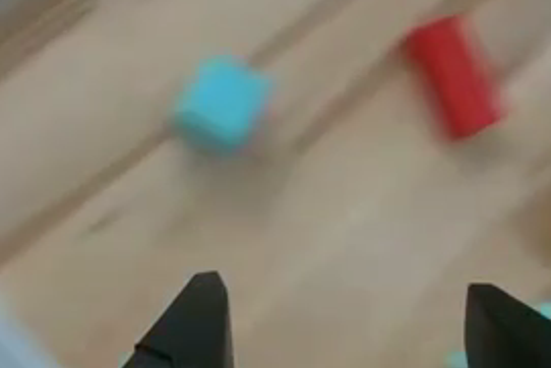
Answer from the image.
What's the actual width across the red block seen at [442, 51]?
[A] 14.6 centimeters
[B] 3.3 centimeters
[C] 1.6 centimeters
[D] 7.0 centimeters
B

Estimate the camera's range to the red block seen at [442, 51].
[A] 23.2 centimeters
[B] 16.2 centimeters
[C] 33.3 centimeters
C

